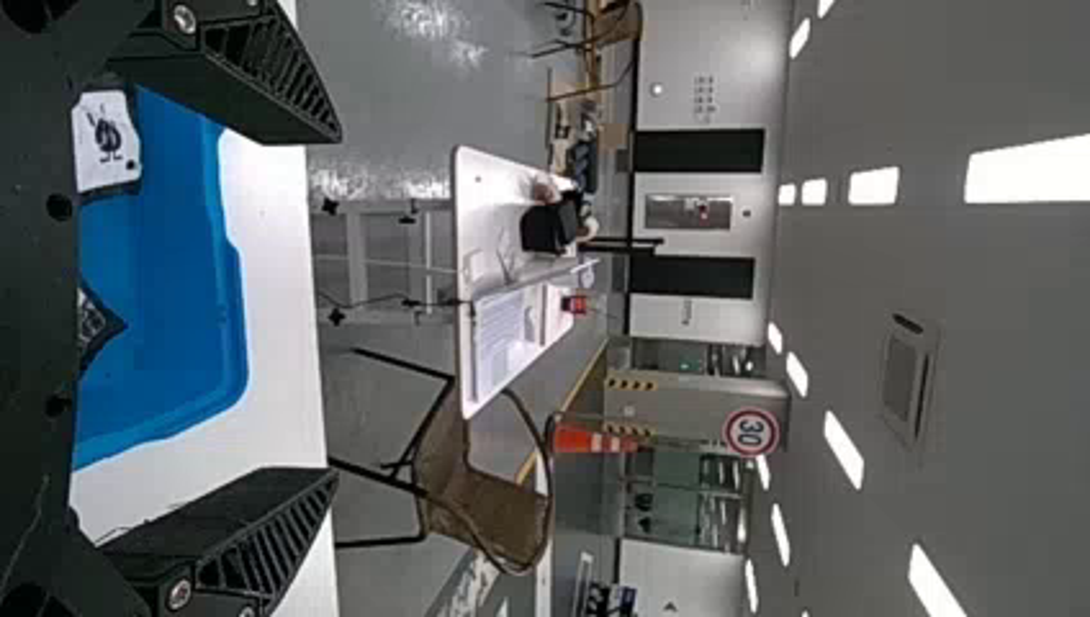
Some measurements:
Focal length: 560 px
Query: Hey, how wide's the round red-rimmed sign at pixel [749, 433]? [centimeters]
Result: 45.4 cm
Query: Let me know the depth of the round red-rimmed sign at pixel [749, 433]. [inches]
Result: 188.8 in
